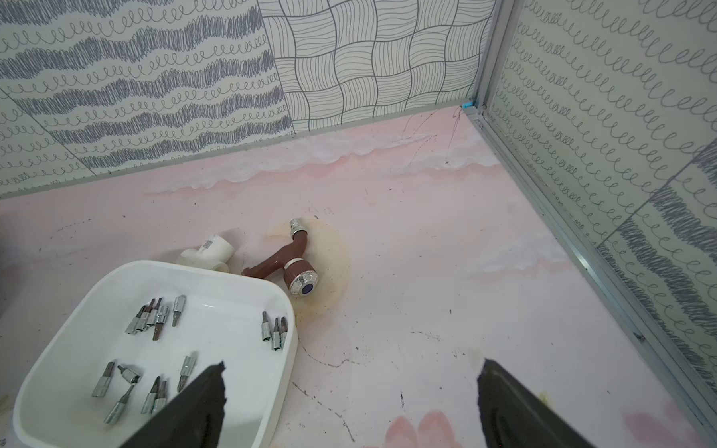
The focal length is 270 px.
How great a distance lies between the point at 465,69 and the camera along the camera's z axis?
0.536 meters

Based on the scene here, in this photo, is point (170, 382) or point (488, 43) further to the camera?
point (488, 43)

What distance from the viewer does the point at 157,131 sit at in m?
0.486

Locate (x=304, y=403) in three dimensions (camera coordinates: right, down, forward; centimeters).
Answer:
(-5.6, 17.3, 27.6)

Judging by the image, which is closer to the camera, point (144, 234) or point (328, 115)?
point (144, 234)

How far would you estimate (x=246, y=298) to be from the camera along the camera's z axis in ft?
1.033

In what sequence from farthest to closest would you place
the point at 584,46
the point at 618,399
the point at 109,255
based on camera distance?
the point at 109,255
the point at 584,46
the point at 618,399

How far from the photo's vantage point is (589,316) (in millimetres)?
308

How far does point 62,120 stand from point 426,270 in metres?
0.638

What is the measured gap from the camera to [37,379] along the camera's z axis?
0.245 m

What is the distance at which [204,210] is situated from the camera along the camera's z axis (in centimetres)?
43.2

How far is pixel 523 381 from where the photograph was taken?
27.7 centimetres

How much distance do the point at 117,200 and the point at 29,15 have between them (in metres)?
0.250

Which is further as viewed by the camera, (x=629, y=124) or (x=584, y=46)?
(x=584, y=46)

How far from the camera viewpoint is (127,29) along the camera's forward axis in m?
0.371

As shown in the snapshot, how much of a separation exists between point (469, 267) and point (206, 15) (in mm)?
495

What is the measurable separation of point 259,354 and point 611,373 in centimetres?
36.4

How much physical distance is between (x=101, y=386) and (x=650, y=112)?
666 millimetres

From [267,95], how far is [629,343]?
23.32 inches

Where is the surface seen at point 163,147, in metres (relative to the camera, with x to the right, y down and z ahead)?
(-0.386, -0.142, 0.514)

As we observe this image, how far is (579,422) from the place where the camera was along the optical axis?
0.257m

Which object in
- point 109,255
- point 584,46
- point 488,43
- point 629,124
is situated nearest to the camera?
point 629,124

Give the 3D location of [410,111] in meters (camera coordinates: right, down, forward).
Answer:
(0.104, -0.211, 0.547)
